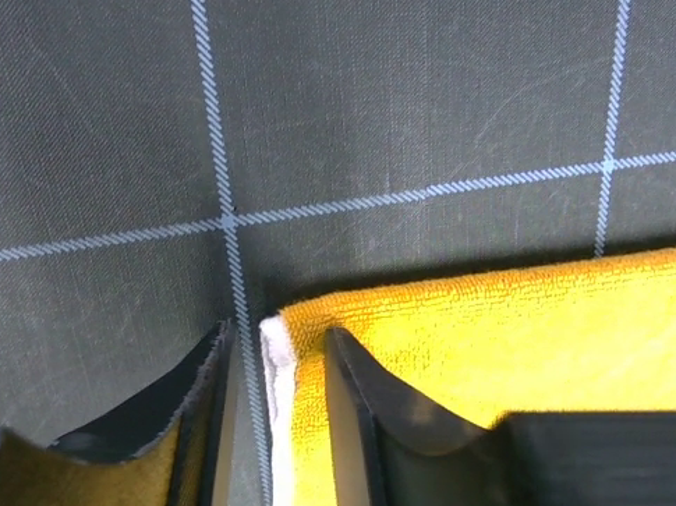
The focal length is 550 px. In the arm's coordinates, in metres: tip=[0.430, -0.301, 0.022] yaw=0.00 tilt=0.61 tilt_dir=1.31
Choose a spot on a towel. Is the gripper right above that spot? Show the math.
Towel: pixel (630, 332)
Going straight down, the gripper lands at: (280, 340)
Gap right in the image ≈ 0.104 m
Gap up in the image ≈ -0.003 m
Image right, in the arm's axes = (cos(yaw), sin(yaw)) = (cos(0.00), sin(0.00)) = (1.000, 0.000)
Image up, in the arm's axes = (-sin(yaw), cos(yaw)) = (0.000, 1.000)
Move = gap right * image right + gap up * image up = 0.104 * (1.000, 0.000) + (-0.003) * (0.000, 1.000) = (0.104, -0.003) m
Goal = tip + move = (0.430, -0.301) + (0.104, -0.003) = (0.534, -0.304) m
Length of the move = sqrt(0.104^2 + (-0.003)^2) = 0.104 m
Lined up (within 0.02 m)? 0.104 >= 0.02, so no
